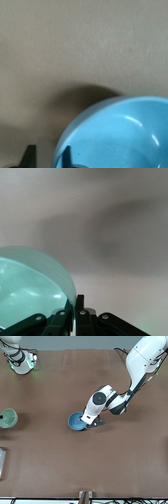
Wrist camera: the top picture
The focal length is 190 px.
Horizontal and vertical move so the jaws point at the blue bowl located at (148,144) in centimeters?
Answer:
9.6 to the right; 0.9 up
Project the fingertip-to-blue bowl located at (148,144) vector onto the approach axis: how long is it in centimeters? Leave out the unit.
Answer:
2.4
